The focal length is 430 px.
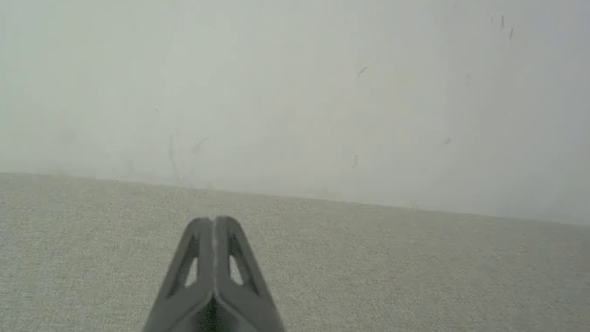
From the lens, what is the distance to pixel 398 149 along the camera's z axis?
2.121ft

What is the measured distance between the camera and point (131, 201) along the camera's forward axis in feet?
1.32

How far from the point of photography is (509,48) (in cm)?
60.1

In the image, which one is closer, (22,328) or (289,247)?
(22,328)

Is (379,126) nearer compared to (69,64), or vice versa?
(69,64)

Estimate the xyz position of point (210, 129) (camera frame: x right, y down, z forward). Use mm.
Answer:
(-115, -50, 579)

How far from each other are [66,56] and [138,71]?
8.9cm

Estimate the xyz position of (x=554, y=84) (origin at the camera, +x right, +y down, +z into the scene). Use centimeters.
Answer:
(35.0, -11.1, 64.0)

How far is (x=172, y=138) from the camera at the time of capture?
0.57m

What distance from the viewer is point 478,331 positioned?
12.83 inches

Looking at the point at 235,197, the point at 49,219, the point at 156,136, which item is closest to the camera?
the point at 49,219

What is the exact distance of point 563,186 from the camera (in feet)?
2.40

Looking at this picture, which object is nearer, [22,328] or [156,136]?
[22,328]

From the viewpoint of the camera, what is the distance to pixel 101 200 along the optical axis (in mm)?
397

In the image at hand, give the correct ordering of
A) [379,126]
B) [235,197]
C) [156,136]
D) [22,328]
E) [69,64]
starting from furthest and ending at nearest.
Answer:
[379,126] > [156,136] > [69,64] > [235,197] > [22,328]

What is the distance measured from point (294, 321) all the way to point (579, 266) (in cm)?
31.9

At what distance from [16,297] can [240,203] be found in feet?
0.73

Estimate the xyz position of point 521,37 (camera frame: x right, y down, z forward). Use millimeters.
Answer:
(287, -166, 597)

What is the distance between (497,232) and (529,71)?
255 mm

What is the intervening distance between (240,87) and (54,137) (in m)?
0.26

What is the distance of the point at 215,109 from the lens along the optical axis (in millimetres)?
568

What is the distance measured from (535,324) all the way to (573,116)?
43.3 centimetres

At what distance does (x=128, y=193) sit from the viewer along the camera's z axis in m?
0.42
